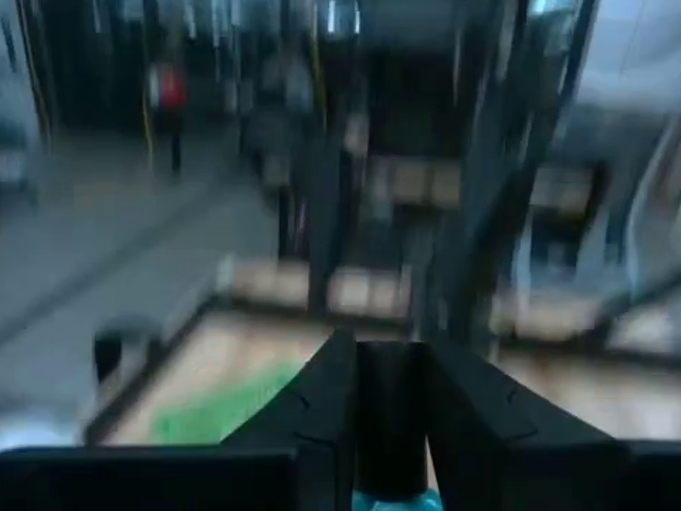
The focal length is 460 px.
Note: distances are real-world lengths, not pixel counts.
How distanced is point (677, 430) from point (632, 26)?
446.3 centimetres

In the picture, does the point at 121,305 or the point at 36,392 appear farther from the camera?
the point at 121,305

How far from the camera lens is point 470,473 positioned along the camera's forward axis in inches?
2.64

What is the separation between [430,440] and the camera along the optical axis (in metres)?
0.086

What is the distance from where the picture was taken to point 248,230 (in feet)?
11.782

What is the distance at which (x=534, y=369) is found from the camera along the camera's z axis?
0.624 meters

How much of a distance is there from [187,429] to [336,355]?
418 mm

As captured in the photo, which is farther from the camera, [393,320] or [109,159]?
[109,159]

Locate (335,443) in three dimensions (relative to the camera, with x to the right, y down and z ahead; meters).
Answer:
(-0.001, 0.024, 0.058)

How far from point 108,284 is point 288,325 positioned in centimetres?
233.7

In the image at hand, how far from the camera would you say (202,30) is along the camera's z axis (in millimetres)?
4483

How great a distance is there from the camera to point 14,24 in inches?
172.74

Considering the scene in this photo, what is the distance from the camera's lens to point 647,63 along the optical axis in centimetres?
389.8

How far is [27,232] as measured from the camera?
3301mm

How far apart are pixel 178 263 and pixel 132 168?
98.63 inches

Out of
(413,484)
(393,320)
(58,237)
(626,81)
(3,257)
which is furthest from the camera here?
(626,81)

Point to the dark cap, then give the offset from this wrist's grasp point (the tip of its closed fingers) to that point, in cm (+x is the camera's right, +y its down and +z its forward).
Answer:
[388, 405], offset (-0.3, 0.9, -2.1)

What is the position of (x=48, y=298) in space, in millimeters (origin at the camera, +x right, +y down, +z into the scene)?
(-1574, 234, 2483)
